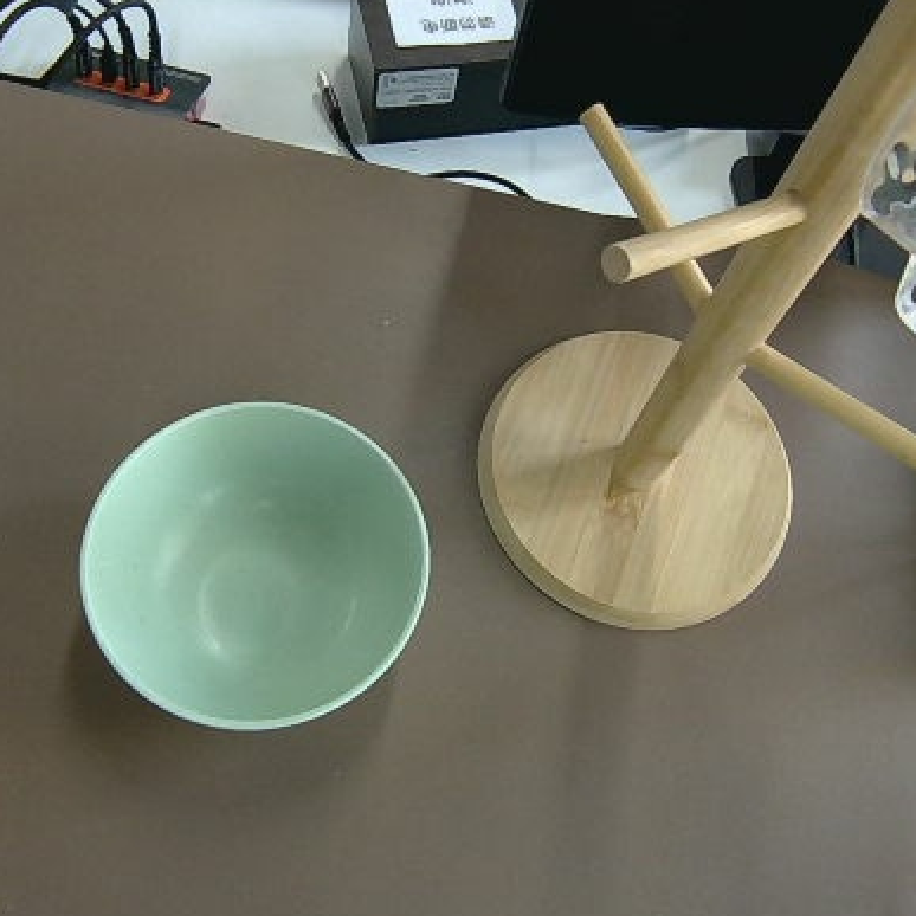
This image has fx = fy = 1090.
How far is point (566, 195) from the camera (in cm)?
72.2
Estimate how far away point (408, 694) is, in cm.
46.9
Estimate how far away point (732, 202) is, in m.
0.740
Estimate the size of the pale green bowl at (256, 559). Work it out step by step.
Actual size ≈ 13.3 cm
Edges: (81, 565), (427, 565)
Size in the image = 427 - 81 = 346 px
